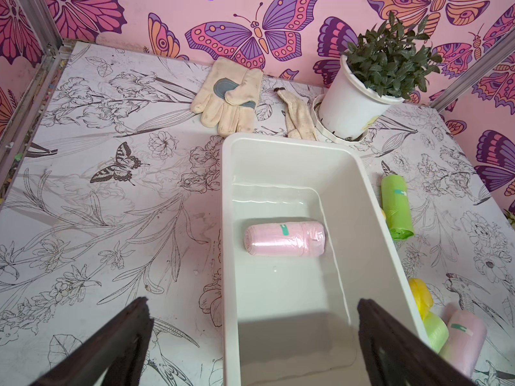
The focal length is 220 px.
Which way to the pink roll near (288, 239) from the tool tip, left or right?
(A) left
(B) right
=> (B) right
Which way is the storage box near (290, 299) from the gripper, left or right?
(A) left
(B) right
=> (B) right
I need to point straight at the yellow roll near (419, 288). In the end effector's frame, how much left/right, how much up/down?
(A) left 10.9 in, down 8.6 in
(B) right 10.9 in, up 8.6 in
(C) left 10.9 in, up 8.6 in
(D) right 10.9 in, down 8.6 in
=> (D) right 10.9 in, down 8.6 in
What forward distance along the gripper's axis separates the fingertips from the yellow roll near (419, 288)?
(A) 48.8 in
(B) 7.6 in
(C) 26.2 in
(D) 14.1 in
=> (B) 7.6 in
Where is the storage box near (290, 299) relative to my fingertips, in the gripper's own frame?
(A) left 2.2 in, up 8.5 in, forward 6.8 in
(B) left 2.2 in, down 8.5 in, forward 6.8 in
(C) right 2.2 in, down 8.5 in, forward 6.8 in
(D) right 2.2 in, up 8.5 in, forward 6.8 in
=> (C) right 2.2 in, down 8.5 in, forward 6.8 in
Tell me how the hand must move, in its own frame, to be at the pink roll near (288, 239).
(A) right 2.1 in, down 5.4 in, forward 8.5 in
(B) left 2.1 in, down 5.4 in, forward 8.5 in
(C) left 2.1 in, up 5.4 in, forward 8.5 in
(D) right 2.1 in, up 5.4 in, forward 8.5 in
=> (A) right 2.1 in, down 5.4 in, forward 8.5 in
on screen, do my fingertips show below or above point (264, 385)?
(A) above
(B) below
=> (A) above
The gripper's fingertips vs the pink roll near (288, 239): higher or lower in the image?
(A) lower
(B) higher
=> (A) lower
